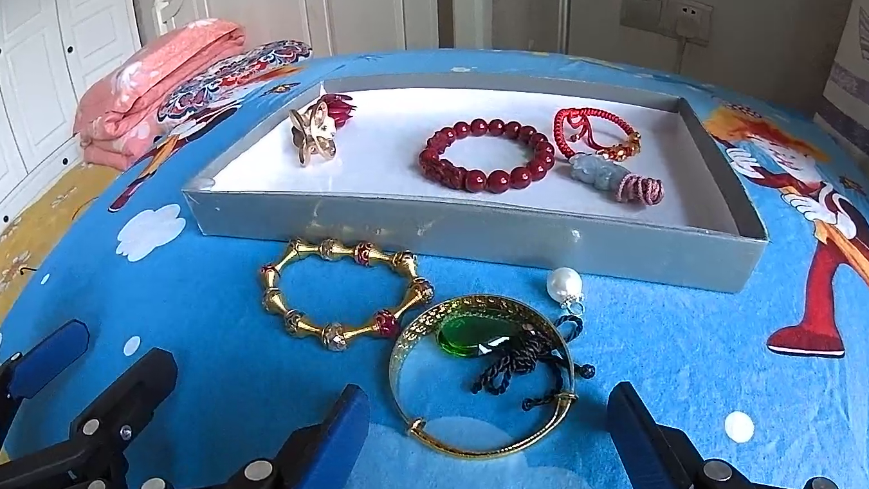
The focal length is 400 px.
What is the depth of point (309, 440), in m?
0.084
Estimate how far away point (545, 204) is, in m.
0.195
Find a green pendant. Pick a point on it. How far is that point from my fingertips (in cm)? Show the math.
Where the fingertips would meet: at (492, 401), depth ≈ 12.9 cm
Green pendant: at (462, 334), depth ≈ 13.7 cm
Ahead = object depth - fingertip depth = 13.7 - 12.9 = 0.8 cm
Right of the fingertips ≈ -1.0 cm
Down from the fingertips ≈ -2.1 cm
Straight-line distance = √(ahead² + right² + down²) = √(0.8² + (-1.0)² + (-2.1)²) = 2.5 cm
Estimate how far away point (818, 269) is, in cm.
16.8
